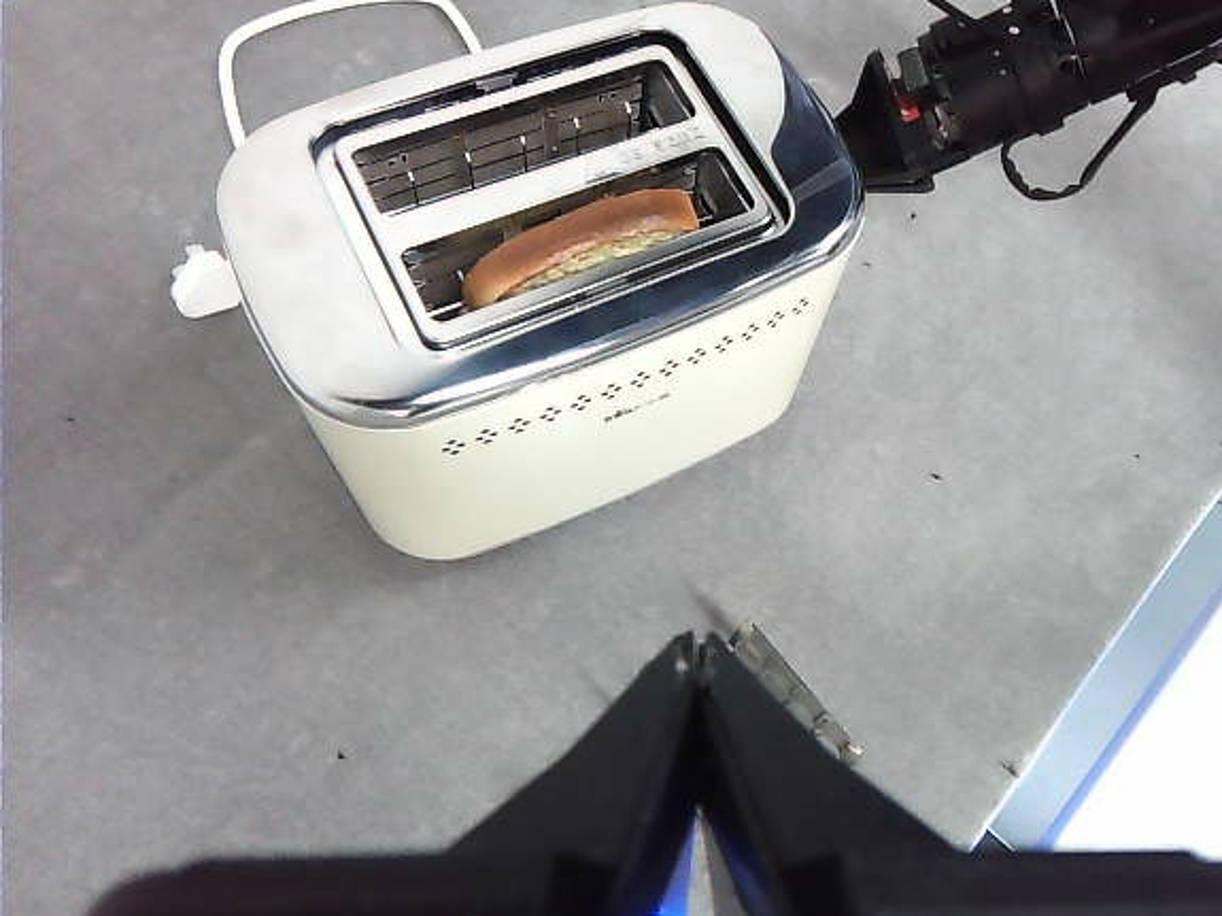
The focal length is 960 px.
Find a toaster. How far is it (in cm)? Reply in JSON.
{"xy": [474, 428], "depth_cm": 36.6}
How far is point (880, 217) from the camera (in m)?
0.63
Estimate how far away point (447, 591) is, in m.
0.50
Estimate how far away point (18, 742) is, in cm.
45.4
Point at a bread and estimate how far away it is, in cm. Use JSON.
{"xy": [611, 226], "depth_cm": 36.5}
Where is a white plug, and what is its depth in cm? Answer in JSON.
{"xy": [205, 287], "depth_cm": 54.5}
